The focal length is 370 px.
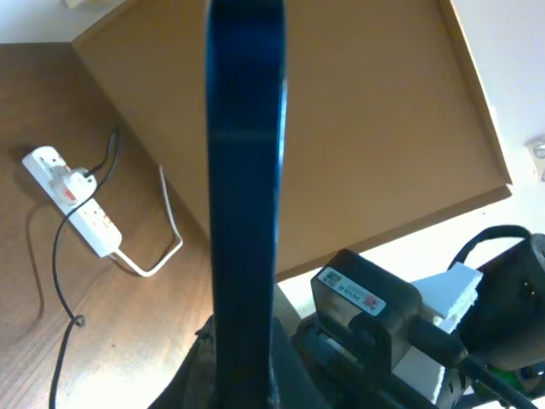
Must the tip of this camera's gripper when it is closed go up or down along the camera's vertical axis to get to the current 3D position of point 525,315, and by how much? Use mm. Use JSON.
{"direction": "down", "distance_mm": 22}

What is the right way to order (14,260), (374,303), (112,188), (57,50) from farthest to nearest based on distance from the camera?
(57,50), (112,188), (14,260), (374,303)

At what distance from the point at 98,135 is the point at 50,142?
0.158 metres

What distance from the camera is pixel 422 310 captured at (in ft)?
0.516

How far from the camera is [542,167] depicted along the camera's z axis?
7.361 feet

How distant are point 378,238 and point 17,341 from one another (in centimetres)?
82.2

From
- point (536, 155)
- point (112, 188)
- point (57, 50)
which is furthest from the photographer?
point (536, 155)

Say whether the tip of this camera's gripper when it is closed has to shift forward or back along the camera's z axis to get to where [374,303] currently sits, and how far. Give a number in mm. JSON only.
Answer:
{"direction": "forward", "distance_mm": 54}

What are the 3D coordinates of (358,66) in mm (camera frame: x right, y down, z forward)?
(193, -313, 844)

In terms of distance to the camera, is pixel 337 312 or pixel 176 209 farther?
pixel 176 209

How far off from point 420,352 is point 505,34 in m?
2.320

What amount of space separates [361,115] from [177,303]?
0.600 m

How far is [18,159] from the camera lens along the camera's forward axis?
1.818 ft

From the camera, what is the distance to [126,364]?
0.566 m

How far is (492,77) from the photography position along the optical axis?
2053 mm

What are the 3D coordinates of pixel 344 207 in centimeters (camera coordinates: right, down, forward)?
(18.7, 0.7, 97.6)

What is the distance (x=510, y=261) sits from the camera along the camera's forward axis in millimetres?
202

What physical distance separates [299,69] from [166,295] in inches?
22.81

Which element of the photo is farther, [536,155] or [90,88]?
[536,155]

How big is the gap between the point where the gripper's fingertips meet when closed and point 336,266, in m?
0.079

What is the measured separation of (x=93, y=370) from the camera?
50.6 centimetres

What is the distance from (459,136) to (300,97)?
39.2cm

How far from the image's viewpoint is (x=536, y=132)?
2166 mm

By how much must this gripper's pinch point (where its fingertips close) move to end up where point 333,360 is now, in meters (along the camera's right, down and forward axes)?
(0.036, 0.045, 0.091)

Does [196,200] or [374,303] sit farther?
[196,200]

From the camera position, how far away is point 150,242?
0.787 meters

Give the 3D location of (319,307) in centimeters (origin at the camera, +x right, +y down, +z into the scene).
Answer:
(2.3, 5.0, 18.0)
